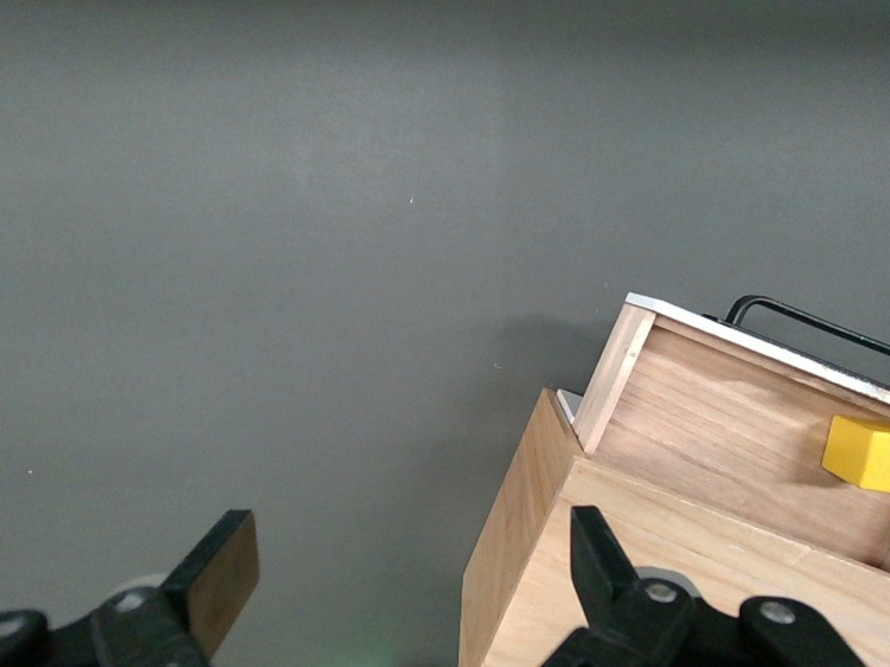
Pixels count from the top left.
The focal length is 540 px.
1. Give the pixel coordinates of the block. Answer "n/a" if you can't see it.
(860, 450)
